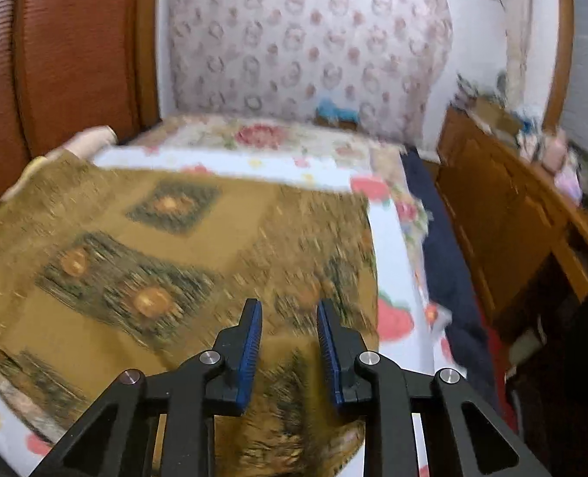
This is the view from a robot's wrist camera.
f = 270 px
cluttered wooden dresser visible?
yes
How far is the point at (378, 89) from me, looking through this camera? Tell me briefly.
Depth: 1.79m.
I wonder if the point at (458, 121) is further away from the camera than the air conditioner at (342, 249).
I can't answer that: there isn't an air conditioner in the photo.
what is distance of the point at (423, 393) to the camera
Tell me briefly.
0.07m, roughly.
